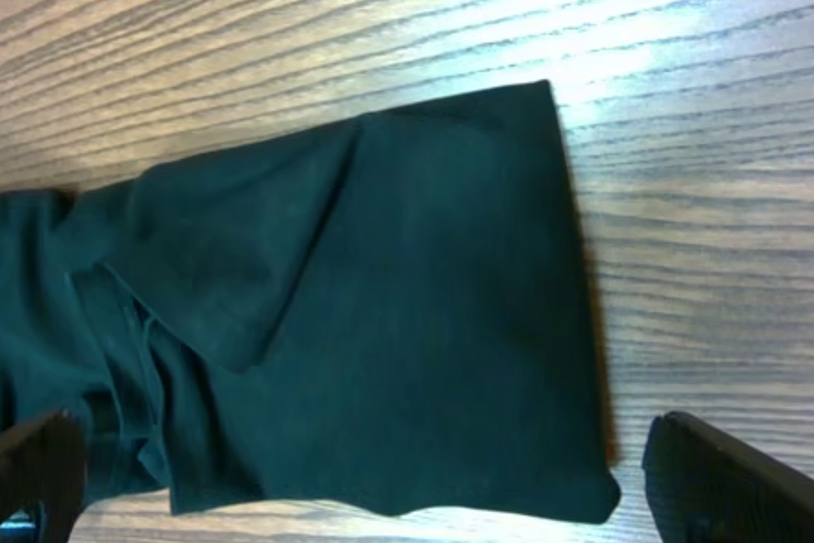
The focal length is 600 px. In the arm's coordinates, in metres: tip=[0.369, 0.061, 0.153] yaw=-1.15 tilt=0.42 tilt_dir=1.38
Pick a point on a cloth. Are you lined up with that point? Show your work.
Cloth: at (292, 311)
Where the gripper would land: (493, 249)
Gap right in the image ≈ -0.078 m
Gap up in the image ≈ -0.031 m
Image right, in the arm's axes = (cos(yaw), sin(yaw)) = (cos(-1.15), sin(-1.15)) = (0.408, -0.913)
Image up, in the arm's axes = (-sin(yaw), cos(yaw)) = (0.913, 0.408)
Move = gap right * image right + gap up * image up = -0.078 * (0.408, -0.913) + (-0.031) * (0.913, 0.408) = (-0.060, 0.059) m
Target = tip + move = (0.369, 0.061) + (-0.060, 0.059) = (0.309, 0.120) m
Distance to move = sqrt((-0.060)^2 + 0.059^2) = 0.084 m
Lined up (within 0.02 m)? 0.084 >= 0.02, so no
